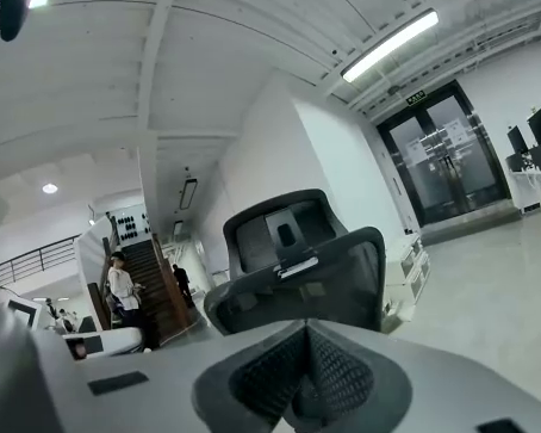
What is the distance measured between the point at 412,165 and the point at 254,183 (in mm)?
3260

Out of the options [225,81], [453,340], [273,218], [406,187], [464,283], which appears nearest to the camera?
[273,218]

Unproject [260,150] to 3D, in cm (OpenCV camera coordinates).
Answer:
(-14.2, -83.8, 228.5)

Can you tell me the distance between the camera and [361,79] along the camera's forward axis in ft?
7.274

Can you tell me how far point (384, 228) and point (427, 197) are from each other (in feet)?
7.019

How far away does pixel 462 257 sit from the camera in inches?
57.92

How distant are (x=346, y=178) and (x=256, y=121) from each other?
4.483 feet

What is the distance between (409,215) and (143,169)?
4.653m

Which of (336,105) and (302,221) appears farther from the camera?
(336,105)

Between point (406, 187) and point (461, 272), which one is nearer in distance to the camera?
point (461, 272)

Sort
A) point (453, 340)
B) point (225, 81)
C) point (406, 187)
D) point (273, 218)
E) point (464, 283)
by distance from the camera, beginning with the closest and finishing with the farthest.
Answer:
point (273, 218), point (453, 340), point (464, 283), point (225, 81), point (406, 187)

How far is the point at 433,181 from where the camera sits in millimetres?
2729

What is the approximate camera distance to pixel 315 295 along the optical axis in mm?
407

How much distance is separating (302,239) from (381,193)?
2.373m

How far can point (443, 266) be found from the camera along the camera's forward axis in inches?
61.53

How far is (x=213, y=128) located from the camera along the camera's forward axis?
250.2 cm

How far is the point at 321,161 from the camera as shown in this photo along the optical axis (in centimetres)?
159.9

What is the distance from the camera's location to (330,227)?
481 millimetres

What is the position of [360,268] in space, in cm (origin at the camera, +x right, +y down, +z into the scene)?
(23.8, 14.0, 42.7)

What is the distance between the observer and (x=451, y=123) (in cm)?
224.3

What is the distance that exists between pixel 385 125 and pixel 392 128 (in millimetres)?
172

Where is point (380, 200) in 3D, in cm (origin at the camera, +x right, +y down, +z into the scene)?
(143.9, -23.0, 209.6)

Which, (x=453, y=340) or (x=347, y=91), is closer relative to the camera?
(x=453, y=340)
